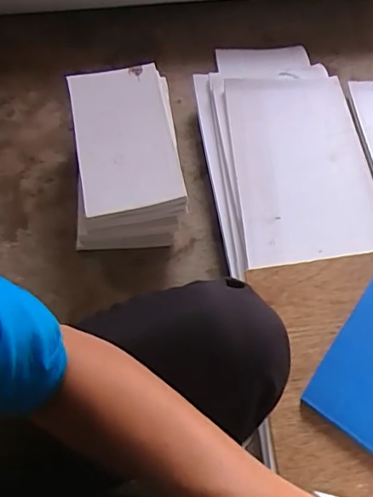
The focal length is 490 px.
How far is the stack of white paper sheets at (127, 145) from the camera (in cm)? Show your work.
Opposite edges: (123, 68), (134, 248)
True size ~ 30.8 cm
Size in pixels = sqrt((134 - 123)**2 + (248 - 68)**2) = 180 px
Depth = focal length * true size / size in pixels = 490 * 30.8 / 180 = 83.8 cm
